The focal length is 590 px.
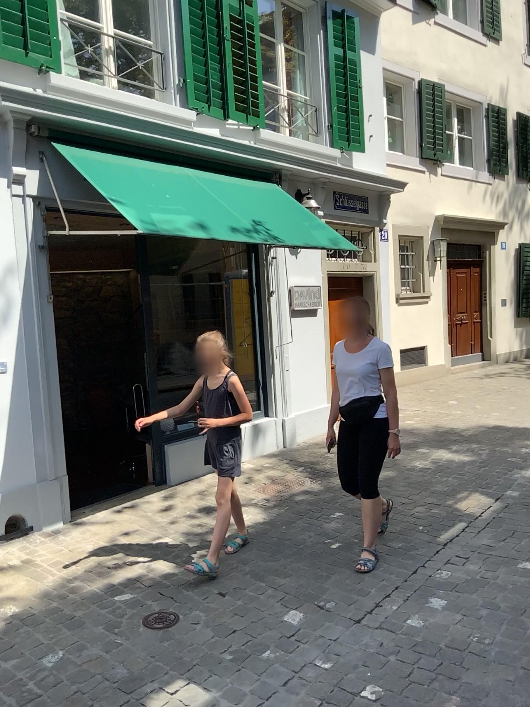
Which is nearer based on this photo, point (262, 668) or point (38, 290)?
point (262, 668)

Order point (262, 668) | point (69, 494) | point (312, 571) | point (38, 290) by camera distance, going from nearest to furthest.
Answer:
point (262, 668) → point (312, 571) → point (38, 290) → point (69, 494)

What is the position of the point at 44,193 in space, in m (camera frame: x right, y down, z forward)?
(-1.65, -1.17, 4.37)

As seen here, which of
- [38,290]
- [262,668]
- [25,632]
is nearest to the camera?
[262,668]

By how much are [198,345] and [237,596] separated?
145cm

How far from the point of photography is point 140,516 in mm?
4645

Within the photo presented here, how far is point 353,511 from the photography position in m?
4.43

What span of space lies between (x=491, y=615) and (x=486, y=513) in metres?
1.46

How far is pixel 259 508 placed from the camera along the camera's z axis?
4551 millimetres

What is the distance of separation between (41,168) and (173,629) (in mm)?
3292

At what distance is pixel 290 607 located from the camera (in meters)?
3.10

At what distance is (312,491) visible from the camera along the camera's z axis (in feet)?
16.0

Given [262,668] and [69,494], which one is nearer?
[262,668]

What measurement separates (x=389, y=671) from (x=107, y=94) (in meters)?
4.53

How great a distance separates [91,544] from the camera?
4.09 m

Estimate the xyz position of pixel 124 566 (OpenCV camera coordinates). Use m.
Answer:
(-0.89, 1.35, 3.70)

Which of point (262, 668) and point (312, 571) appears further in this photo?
point (312, 571)

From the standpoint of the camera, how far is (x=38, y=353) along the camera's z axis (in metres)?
4.32

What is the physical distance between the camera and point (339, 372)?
141 inches

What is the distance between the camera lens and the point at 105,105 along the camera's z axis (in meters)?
4.65

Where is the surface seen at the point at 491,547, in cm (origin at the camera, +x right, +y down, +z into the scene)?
(141, 122, 367)

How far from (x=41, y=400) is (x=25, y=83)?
7.40 feet

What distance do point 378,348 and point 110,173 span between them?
248 centimetres
